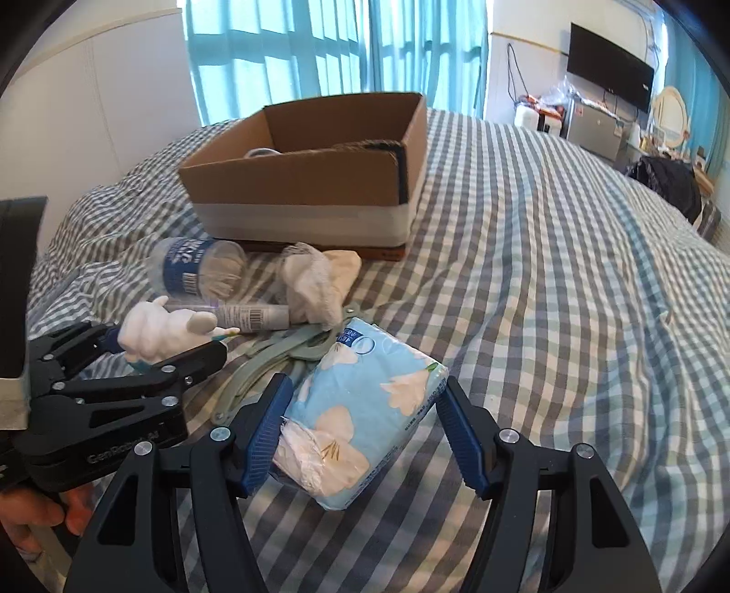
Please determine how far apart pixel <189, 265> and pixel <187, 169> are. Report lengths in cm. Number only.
9.5
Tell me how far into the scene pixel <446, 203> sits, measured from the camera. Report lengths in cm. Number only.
29.7
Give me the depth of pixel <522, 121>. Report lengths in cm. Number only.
124.6
